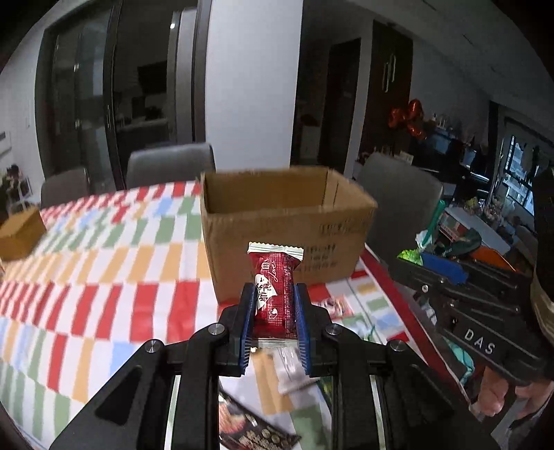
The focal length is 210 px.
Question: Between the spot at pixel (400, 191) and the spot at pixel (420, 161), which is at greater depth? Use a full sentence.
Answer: Of the spot at pixel (400, 191) and the spot at pixel (420, 161), the one sitting further away is the spot at pixel (420, 161).

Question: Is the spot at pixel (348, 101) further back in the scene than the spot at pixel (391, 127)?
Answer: Yes.

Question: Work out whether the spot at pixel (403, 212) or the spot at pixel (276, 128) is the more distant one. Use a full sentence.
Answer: From the camera's viewpoint, the farther of the spot at pixel (403, 212) and the spot at pixel (276, 128) is the spot at pixel (276, 128).

